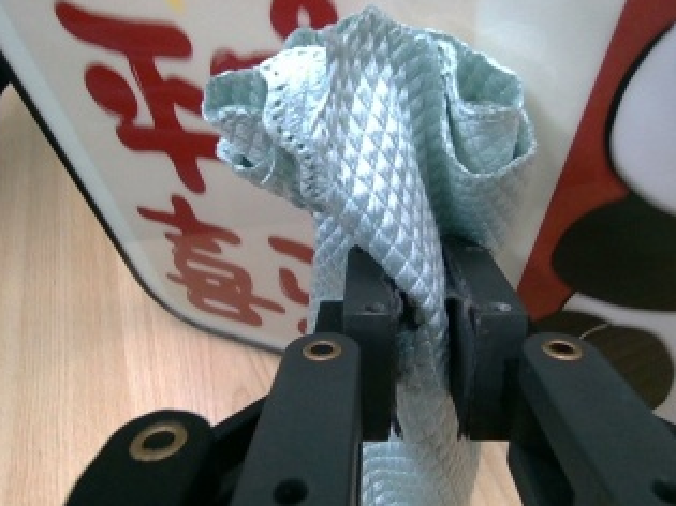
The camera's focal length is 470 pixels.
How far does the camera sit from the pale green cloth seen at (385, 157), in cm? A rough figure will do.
Around 8 cm.
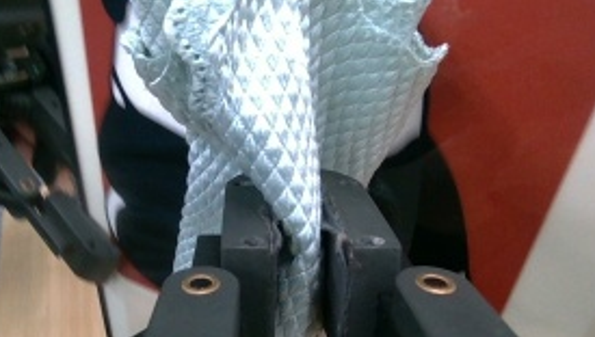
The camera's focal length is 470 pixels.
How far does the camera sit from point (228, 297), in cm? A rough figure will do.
Around 6 cm.
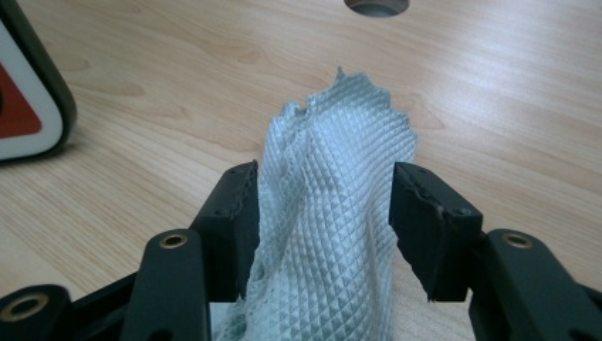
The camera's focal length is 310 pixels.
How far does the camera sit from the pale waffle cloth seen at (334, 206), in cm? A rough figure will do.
Around 9 cm.
